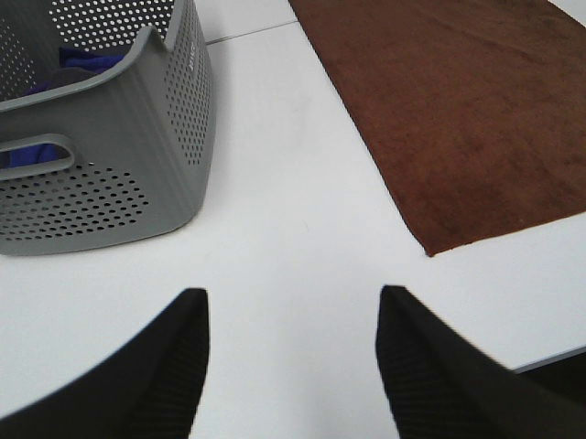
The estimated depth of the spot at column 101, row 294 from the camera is 43 cm.
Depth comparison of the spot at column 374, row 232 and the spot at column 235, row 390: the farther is the spot at column 374, row 232.
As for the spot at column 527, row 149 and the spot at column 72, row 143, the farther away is the spot at column 527, row 149.
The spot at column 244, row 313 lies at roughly 39 cm from the camera.
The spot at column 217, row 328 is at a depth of 39 cm.
